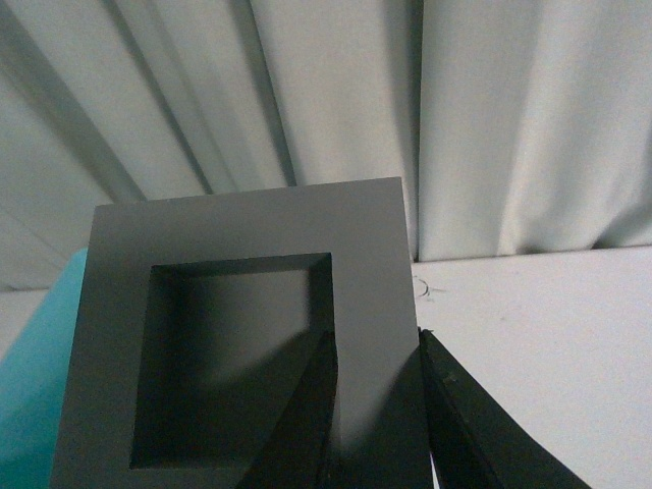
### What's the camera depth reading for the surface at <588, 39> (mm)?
269

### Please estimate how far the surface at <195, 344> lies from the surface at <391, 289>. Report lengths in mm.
57

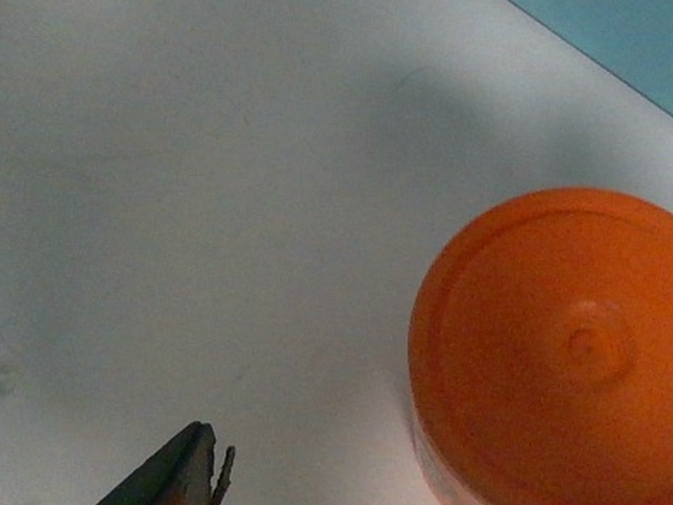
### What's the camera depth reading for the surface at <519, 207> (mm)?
90

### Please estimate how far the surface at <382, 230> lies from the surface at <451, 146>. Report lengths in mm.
32

